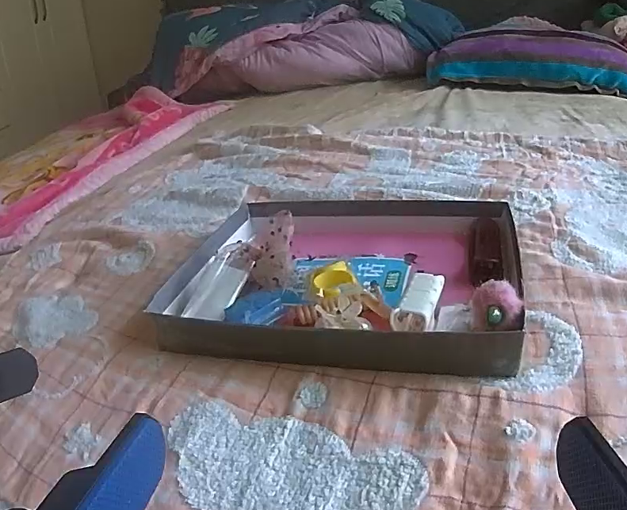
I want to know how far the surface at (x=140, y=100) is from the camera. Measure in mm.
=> 1424 mm
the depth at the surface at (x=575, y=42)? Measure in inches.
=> 43 in
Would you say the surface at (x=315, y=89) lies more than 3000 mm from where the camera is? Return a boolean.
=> False
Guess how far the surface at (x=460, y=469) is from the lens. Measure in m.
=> 0.26 m
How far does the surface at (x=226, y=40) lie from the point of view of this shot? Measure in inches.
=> 55 in
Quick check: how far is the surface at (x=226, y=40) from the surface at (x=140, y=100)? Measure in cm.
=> 32 cm
